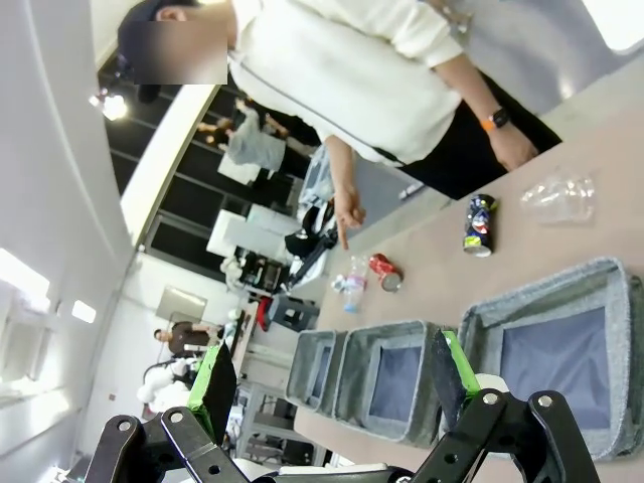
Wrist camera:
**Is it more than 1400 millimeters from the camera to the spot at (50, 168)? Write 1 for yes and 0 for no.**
1

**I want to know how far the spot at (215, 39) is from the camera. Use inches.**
25.7 inches.

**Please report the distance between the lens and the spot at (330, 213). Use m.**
Roughly 1.946 meters.

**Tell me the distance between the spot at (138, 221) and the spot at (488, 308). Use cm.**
It comes to 575.6 centimeters.

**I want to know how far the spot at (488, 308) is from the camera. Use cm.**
49.9 centimeters or so.

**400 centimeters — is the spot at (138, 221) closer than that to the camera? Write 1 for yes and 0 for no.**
0

